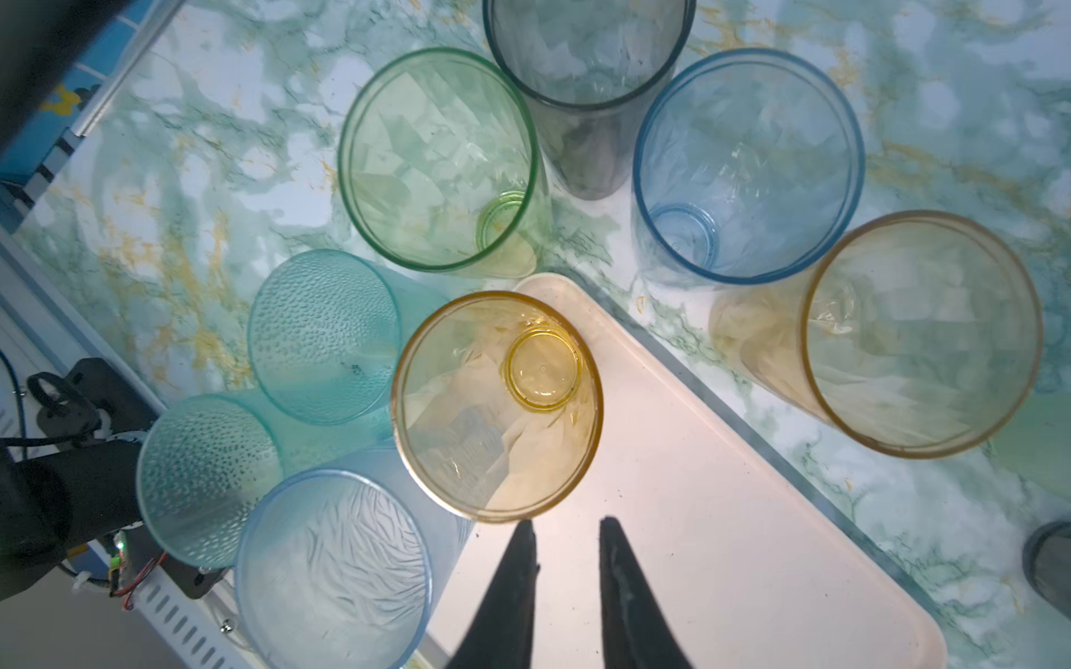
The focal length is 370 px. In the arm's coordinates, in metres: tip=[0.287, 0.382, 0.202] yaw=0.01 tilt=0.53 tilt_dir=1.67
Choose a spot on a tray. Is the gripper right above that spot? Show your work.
Tray: pixel (771, 593)
Spot straight below the gripper: (563, 477)
Gap right in the image ≈ 0.146 m
Gap up in the image ≈ -0.117 m
Image right, in the arm's axes = (cos(yaw), sin(yaw)) = (cos(0.01), sin(0.01)) = (1.000, 0.010)
Image up, in the arm's axes = (-sin(yaw), cos(yaw)) = (-0.010, 1.000)
Move = gap right × image right + gap up × image up = 0.146 × (1.000, 0.010) + (-0.117) × (-0.010, 1.000) = (0.147, -0.116) m
Target = tip + move = (0.287, 0.382) + (0.147, -0.116) = (0.434, 0.266) m
Length of the move = √(0.147² + (-0.116)²) = 0.187 m
Lined up (within 0.02 m)? 0.187 ≥ 0.02, so no
